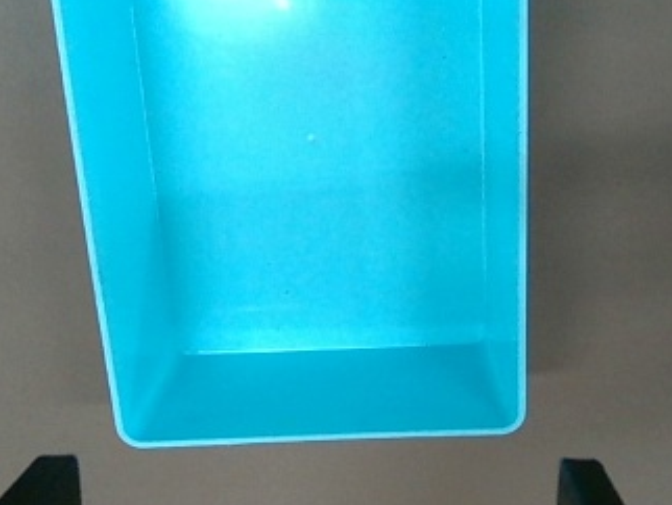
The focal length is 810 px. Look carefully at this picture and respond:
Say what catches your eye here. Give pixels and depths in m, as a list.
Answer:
- blue container [103,213]: 0.469 m

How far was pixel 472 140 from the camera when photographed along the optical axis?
525 millimetres

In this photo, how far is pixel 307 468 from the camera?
1.998 ft

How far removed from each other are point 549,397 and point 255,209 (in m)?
0.249

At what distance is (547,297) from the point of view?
1.828 feet

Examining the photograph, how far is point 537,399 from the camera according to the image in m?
0.582

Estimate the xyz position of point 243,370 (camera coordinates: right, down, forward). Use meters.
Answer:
(-0.063, 0.080, 0.562)

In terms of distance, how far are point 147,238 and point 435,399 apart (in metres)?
0.212

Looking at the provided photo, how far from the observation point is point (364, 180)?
21.12 inches

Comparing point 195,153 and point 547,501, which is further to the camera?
point 547,501

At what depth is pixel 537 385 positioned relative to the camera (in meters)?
0.579

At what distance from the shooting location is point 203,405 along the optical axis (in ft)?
1.722

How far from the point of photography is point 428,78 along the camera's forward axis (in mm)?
513

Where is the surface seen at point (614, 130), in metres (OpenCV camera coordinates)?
(0.183, -0.080, 0.518)

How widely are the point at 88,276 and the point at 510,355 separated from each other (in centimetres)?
29.0

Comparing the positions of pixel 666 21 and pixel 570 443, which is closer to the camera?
pixel 666 21

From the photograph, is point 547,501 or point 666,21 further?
point 547,501

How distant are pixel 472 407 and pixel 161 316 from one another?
0.214 meters
